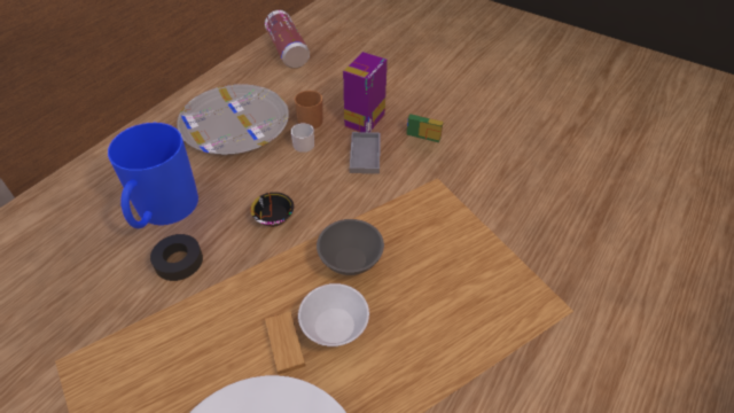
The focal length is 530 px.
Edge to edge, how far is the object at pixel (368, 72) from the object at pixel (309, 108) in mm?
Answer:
About 37 mm
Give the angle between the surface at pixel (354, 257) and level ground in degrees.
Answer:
About 0°
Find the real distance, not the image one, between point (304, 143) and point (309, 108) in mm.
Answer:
About 61 mm
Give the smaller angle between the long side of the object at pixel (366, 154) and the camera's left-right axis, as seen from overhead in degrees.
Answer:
About 88°
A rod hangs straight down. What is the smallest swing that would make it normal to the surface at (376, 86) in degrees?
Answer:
About 90°
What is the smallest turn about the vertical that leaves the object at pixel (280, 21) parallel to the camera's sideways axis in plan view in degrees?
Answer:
About 68°
